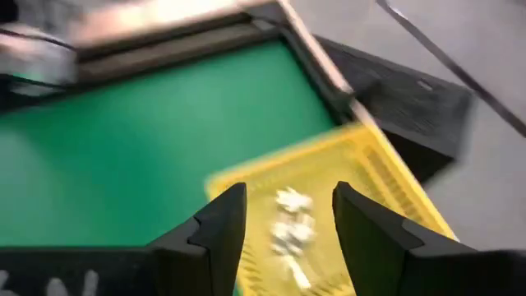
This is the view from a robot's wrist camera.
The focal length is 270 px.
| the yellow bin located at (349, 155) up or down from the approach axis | down |
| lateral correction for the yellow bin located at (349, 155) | right |
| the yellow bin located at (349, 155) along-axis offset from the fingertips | 14cm |
